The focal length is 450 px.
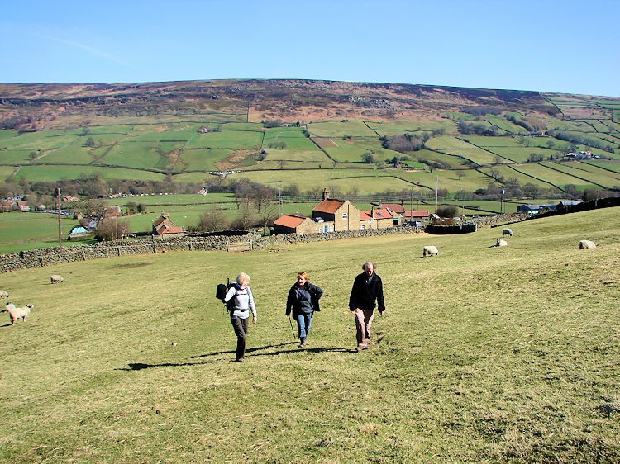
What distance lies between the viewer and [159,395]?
10.8 metres

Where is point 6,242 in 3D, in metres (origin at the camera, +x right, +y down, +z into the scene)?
(-45.33, 1.54, 67.75)

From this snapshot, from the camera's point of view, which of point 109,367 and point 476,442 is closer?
point 476,442

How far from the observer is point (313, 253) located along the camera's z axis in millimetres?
42656

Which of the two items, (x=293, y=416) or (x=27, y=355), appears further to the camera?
(x=27, y=355)

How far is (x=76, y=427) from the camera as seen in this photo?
30.7 feet

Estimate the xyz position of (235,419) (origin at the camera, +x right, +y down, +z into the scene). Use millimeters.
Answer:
(-1496, 3743, 9078)

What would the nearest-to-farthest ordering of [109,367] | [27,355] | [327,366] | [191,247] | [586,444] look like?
[586,444] < [327,366] < [109,367] < [27,355] < [191,247]

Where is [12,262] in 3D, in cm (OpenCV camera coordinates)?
(-2951, 300, 4509)

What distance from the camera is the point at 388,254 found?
112 feet

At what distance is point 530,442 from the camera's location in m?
7.04

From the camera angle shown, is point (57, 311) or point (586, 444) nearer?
point (586, 444)

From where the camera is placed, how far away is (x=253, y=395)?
33.4 feet

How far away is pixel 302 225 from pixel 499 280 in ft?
162

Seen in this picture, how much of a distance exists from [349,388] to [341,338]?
177 inches

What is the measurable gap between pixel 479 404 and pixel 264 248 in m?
44.1

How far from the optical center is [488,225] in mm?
56031

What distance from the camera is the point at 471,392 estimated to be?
9.06 m

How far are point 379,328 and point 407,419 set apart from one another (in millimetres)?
6753

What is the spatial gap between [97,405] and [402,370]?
7174 mm

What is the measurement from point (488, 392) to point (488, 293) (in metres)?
8.89

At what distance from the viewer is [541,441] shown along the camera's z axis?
23.1ft

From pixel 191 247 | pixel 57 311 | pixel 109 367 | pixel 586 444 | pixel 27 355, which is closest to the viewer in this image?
pixel 586 444
